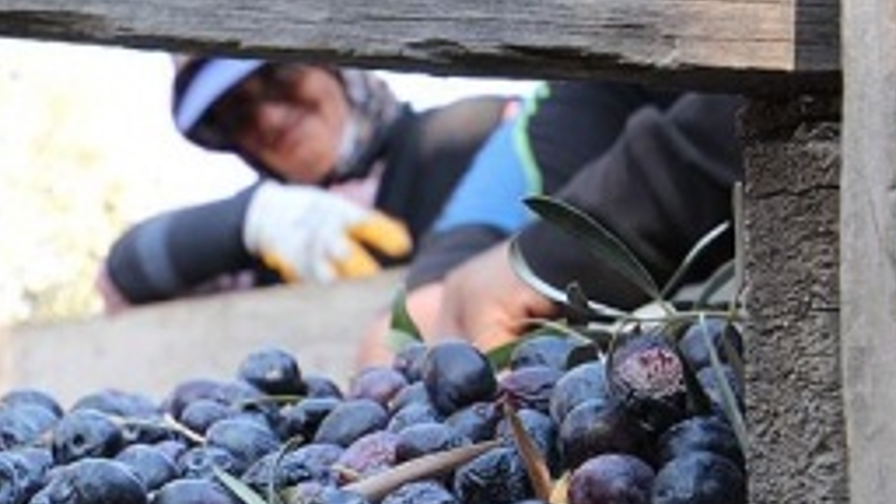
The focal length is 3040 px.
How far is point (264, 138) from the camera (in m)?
2.236
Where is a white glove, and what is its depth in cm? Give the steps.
Position in the image: (316, 232)
Endpoints: (243, 222), (411, 246)
Apparent size = √((411 - 243)² + (246 - 222)²) = 170 px
Actual size ≈ 12.0 cm
Distance from the camera = focal length · actual size / apparent size = 3040 · 12.0 / 170 = 214.6 cm
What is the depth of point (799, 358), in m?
1.059
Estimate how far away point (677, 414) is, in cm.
111.0
